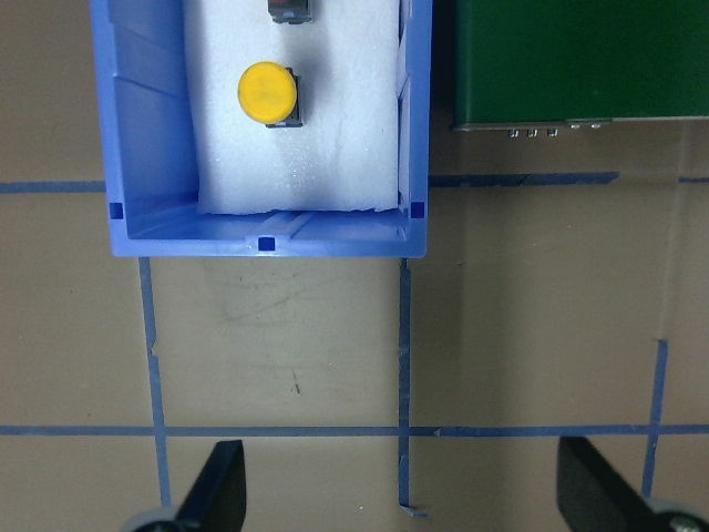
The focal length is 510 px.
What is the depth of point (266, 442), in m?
0.50
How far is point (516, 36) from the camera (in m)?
0.36
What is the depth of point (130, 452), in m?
0.51
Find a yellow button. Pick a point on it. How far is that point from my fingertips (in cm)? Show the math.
Where the fingertips would meet: at (397, 452), depth ≈ 16.0 cm
Yellow button: at (267, 85), depth ≈ 33.4 cm
Ahead = object depth - fingertip depth = 33.4 - 16.0 = 17.4 cm
Right of the fingertips ≈ -7.1 cm
Down from the fingertips ≈ -17.6 cm
Distance = √(ahead² + right² + down²) = √(17.4² + (-7.1)² + (-17.6)²) = 25.7 cm
